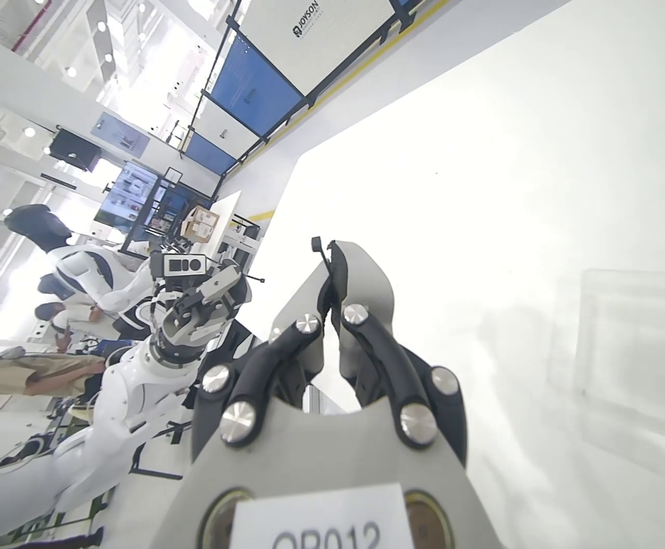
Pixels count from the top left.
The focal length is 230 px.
how far is pixel (234,171) from pixel (619,316) in real life -> 516.4 centimetres
Is it pixel (619,316) or pixel (618,463) that's closer to the camera? -> Pixel (618,463)
distance camera pixel (234,171) -> 442.9 centimetres
What distance is pixel (471,435) from the camera at? -> 21.0 centimetres
